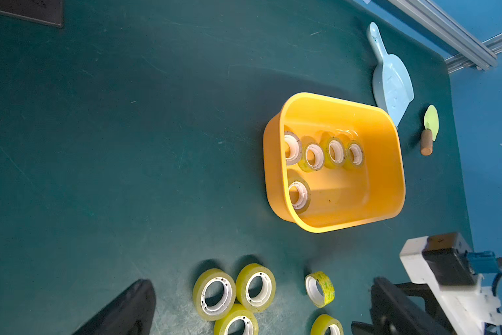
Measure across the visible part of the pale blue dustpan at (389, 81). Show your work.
Actual span ≈ 19.8 cm
Endpoints: (374, 22), (400, 119)
Span in pixels = √((400 − 374)² + (119 − 22)²) = 100 px
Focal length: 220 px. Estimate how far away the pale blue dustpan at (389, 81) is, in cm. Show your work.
Depth = focal length × actual span ÷ span in pixels = 220 × 19.8 ÷ 100 = 43.6 cm
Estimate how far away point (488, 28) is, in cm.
60.5
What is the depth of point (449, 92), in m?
0.66
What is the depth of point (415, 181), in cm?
49.9
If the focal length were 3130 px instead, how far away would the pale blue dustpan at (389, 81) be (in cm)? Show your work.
Depth = focal length × actual span ÷ span in pixels = 3130 × 19.8 ÷ 100 = 619.7 cm
